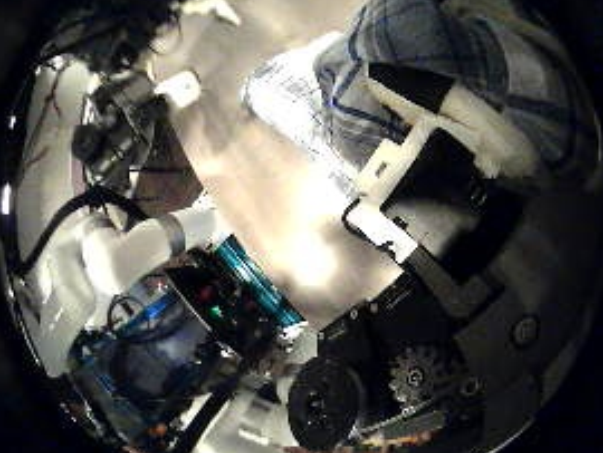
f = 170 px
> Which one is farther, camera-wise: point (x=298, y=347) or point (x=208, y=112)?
point (x=298, y=347)
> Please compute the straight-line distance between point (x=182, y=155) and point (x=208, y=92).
Just about 1396 millimetres.
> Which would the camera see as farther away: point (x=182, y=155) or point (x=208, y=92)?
Point (x=182, y=155) is the farther one.
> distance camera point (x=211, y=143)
Close to 260 millimetres.
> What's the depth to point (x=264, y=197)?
262 millimetres from the camera.
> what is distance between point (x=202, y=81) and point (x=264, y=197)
My estimate is 271 millimetres.
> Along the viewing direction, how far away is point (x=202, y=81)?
Close to 222 millimetres.
